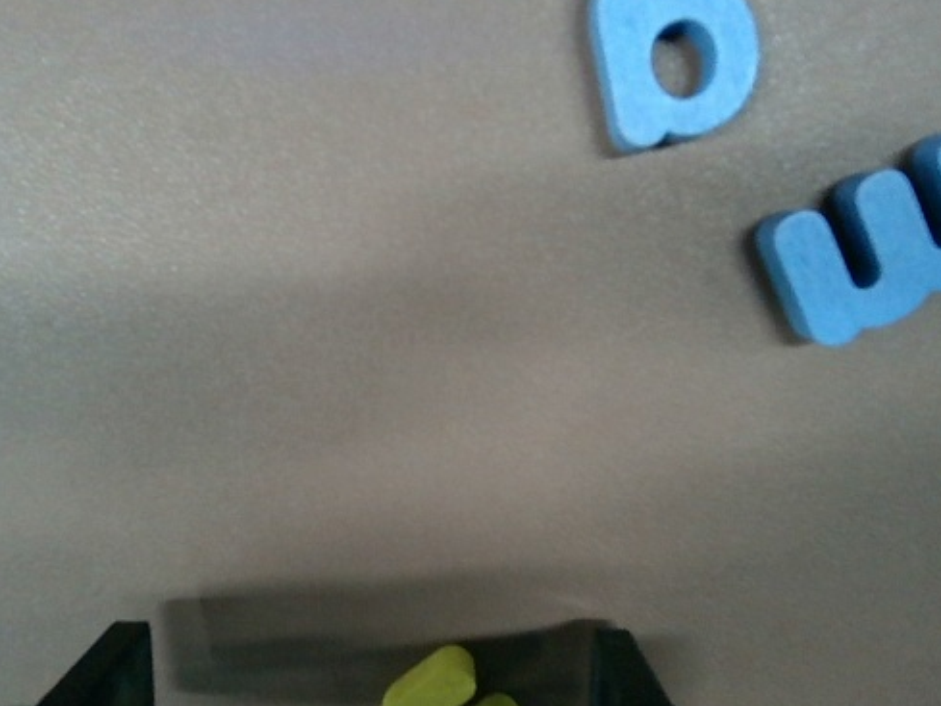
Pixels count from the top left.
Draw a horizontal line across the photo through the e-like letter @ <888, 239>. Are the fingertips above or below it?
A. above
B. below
B
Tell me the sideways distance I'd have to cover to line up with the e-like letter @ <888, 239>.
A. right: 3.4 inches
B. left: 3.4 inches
A
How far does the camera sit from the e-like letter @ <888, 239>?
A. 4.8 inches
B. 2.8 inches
A
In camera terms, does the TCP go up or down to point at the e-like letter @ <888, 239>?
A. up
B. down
A
